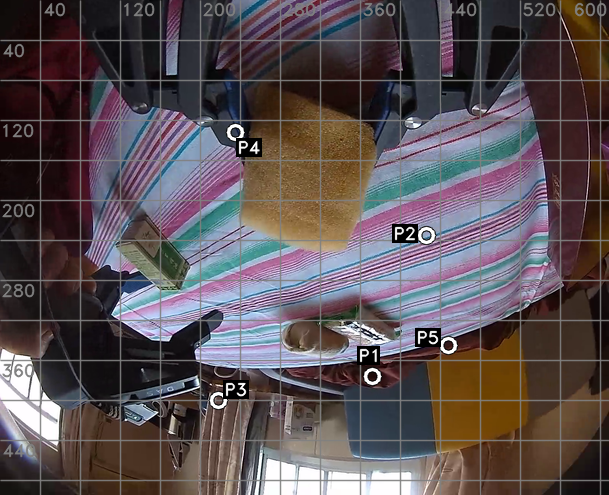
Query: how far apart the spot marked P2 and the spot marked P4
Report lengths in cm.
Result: 14.5 cm.
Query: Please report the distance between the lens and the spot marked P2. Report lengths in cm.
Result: 15.9 cm.
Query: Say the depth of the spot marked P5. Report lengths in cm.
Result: 33.2 cm.
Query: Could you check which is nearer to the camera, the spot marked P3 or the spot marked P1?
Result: The spot marked P1.
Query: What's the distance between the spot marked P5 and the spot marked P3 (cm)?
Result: 166.6 cm.
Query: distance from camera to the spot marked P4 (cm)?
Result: 8.1 cm.
